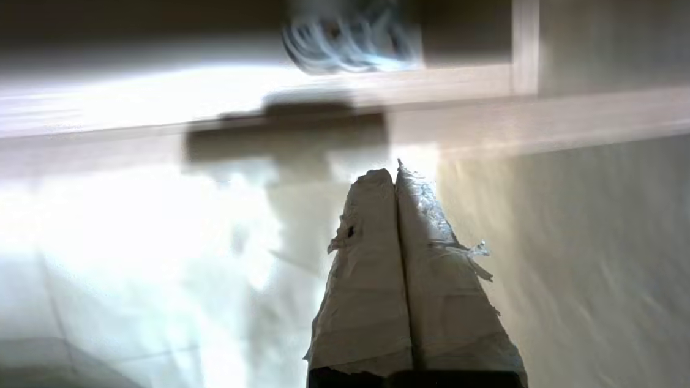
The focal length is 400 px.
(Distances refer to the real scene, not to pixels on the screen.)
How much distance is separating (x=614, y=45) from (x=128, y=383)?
74.4cm

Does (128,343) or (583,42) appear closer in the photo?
(583,42)

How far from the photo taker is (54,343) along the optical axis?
56.2cm

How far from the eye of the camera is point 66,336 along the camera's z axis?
1.842 feet

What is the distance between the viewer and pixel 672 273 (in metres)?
0.259

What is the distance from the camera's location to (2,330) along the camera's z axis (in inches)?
21.43

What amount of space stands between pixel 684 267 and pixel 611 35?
174 mm

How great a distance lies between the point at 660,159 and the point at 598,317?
0.153m

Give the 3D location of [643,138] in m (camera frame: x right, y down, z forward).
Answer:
(0.214, -0.040, 0.271)

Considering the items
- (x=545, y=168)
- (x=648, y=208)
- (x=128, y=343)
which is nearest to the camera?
(x=648, y=208)

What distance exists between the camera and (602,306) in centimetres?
32.7

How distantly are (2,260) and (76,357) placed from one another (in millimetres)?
171

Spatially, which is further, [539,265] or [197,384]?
[197,384]

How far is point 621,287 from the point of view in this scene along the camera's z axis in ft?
0.997

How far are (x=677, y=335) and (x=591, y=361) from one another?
106 mm

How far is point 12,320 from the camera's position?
54.2 cm

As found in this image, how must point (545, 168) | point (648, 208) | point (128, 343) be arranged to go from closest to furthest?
point (648, 208)
point (545, 168)
point (128, 343)

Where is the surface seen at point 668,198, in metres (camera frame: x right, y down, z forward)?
(0.221, 0.003, 0.256)

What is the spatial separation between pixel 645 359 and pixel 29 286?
0.699 meters

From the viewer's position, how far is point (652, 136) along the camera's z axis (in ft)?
0.865

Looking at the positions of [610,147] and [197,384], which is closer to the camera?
[610,147]

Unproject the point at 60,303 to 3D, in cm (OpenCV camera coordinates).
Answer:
(-39.2, 15.2, 54.5)

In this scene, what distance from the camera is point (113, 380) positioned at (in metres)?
0.598
